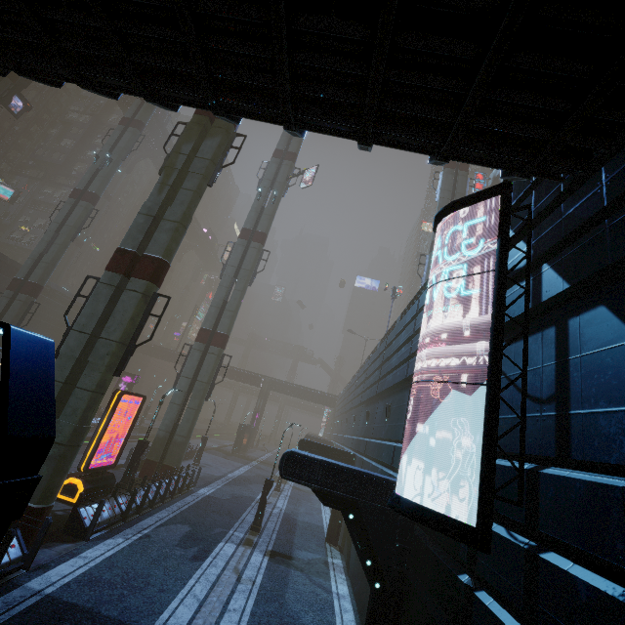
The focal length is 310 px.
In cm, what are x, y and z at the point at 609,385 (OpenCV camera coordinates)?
(349, 85, 367)

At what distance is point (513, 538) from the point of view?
4.32 metres

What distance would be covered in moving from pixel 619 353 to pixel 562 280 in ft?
4.43

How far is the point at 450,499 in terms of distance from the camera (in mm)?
6699

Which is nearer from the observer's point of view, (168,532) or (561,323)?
(561,323)

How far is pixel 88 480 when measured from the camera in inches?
547

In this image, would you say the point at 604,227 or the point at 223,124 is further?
the point at 223,124

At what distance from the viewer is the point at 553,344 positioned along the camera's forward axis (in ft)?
15.7

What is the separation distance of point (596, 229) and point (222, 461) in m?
36.6

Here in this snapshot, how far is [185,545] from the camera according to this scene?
41.5 feet

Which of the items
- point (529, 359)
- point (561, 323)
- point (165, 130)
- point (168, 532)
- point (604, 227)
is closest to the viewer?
point (604, 227)

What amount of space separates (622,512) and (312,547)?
17346 mm

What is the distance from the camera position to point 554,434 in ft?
14.2

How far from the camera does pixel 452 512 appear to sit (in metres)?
6.06

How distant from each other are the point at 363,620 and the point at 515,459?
9458mm

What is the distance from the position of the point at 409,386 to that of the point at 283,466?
610cm

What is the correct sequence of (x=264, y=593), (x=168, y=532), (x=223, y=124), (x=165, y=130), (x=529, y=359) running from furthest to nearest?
1. (x=165, y=130)
2. (x=223, y=124)
3. (x=168, y=532)
4. (x=264, y=593)
5. (x=529, y=359)

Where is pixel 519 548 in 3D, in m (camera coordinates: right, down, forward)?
(2.73, 3.12, 4.13)

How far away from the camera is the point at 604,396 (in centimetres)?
371

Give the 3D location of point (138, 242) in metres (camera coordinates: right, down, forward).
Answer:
(-7.17, -2.87, 12.85)

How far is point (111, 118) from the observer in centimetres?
5738

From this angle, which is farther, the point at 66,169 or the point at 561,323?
the point at 66,169

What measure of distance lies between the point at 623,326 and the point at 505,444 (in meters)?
2.68
